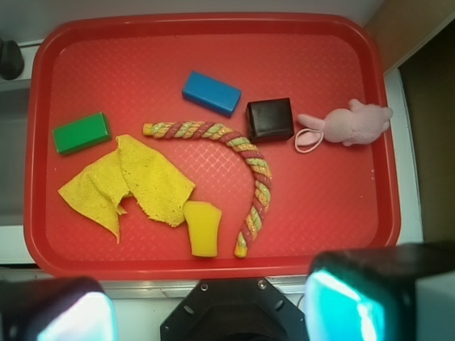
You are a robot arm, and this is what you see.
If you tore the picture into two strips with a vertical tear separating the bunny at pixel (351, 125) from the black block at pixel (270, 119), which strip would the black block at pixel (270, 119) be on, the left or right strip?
left
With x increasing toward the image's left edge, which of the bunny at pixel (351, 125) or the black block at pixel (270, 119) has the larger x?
the black block
